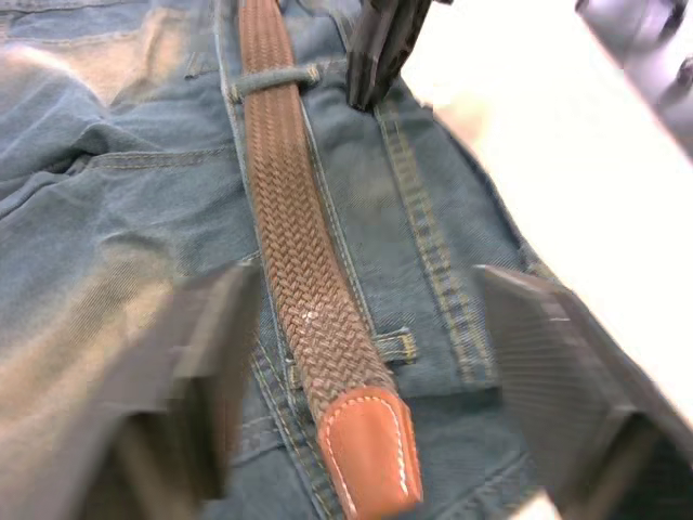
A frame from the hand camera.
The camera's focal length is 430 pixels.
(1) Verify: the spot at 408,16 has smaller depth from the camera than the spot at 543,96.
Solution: Yes
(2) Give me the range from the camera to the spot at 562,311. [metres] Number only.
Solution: 0.072
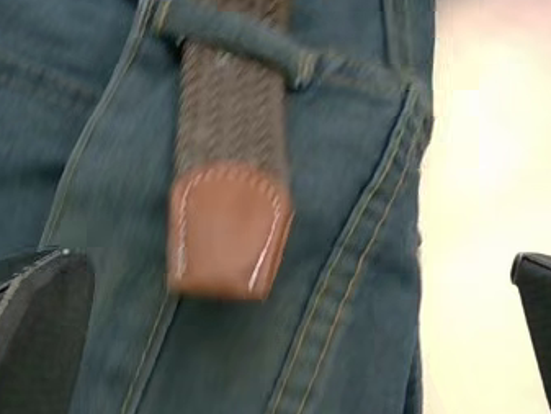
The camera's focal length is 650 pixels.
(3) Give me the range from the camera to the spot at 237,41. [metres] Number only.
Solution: 0.216
